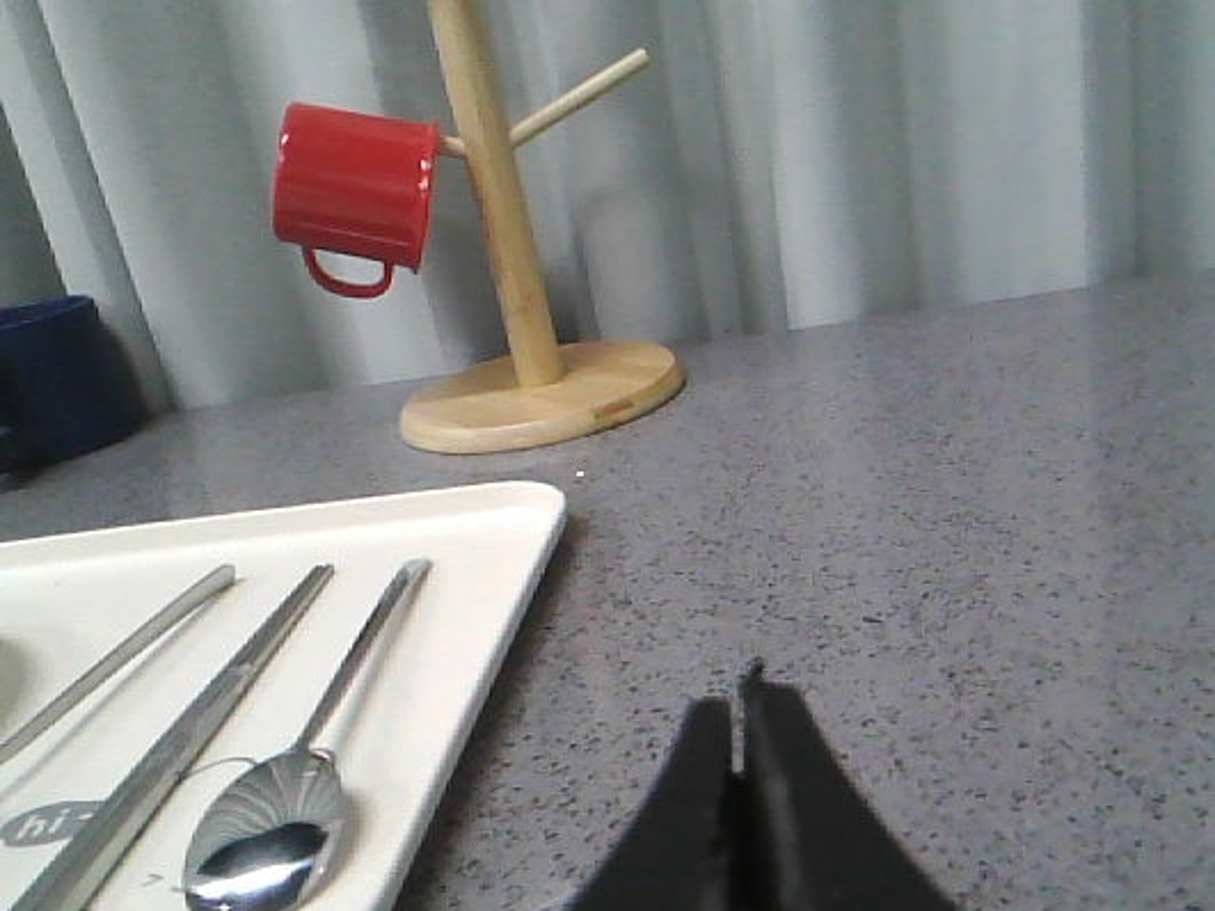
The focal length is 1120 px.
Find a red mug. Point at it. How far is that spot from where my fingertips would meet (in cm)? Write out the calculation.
Where the fingertips would meet: at (753, 777), depth ≈ 11.7 cm
Red mug: at (353, 172), depth ≈ 50.4 cm
Ahead = object depth - fingertip depth = 50.4 - 11.7 = 38.7 cm
Right of the fingertips ≈ -16.8 cm
Down from the fingertips ≈ -16.3 cm
Total distance = sqrt(ahead^2 + right^2 + down^2) = sqrt(38.7^2 + (-16.8)^2 + (-16.3)^2) = 45.2 cm
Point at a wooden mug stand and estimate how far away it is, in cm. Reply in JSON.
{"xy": [545, 392], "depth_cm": 56.9}
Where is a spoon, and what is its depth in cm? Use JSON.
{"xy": [261, 848], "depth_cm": 26.6}
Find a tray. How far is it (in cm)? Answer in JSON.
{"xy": [78, 591], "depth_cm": 44.5}
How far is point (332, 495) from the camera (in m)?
0.51
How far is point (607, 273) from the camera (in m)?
0.66
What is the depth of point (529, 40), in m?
0.62
